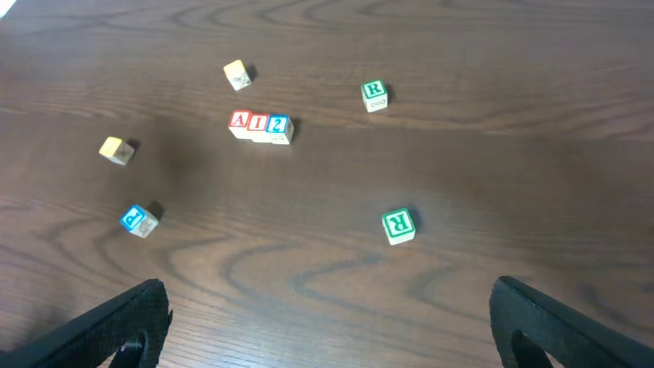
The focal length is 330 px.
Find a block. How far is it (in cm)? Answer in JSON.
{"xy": [395, 220], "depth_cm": 37.9}
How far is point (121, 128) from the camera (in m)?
0.57
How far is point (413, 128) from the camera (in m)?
0.46
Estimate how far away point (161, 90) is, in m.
0.59
